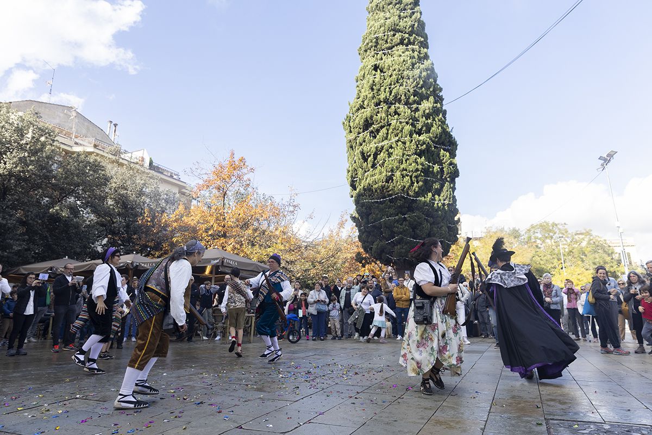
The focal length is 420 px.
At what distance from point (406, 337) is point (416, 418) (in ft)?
4.95

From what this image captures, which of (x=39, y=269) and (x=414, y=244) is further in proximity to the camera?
(x=414, y=244)

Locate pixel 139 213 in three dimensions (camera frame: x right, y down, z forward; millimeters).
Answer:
(-12207, -267, 27859)

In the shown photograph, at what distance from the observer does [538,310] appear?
5562 millimetres

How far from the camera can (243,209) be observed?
2380 centimetres

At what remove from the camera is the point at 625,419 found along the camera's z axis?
3549 mm

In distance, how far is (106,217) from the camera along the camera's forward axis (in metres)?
25.4

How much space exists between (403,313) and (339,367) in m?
7.21

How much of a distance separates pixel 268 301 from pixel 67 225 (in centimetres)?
1786

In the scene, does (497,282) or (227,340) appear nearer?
(497,282)

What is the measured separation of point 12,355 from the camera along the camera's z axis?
341 inches

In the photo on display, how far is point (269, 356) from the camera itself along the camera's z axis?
780 centimetres

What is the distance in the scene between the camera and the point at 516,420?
3.55 metres

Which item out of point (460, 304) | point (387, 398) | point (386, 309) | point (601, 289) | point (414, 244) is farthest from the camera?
point (414, 244)

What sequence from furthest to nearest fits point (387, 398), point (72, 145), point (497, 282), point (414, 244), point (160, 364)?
1. point (72, 145)
2. point (414, 244)
3. point (160, 364)
4. point (497, 282)
5. point (387, 398)

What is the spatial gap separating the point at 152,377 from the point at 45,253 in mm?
18816

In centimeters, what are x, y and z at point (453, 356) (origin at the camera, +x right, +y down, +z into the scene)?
(144, 156, 477)

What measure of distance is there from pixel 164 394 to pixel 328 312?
10378 mm

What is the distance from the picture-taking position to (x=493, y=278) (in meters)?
5.86

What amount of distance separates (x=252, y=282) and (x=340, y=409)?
460 centimetres

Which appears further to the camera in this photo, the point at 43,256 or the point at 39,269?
the point at 43,256

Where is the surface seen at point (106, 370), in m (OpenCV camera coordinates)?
(-3.37, 2.35, 6.52)

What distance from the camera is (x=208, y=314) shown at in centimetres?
1352
